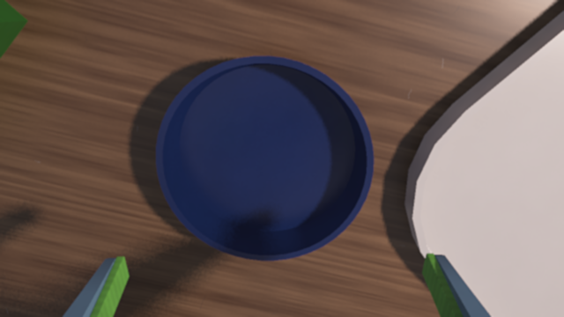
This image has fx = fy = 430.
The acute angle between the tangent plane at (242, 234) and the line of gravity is 11 degrees.
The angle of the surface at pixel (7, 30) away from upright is 0 degrees.
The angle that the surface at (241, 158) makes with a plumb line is 90 degrees.
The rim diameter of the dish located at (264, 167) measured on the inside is 8.7 cm.
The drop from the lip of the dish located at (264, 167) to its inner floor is 1.8 cm.
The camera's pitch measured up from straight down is 20 degrees.
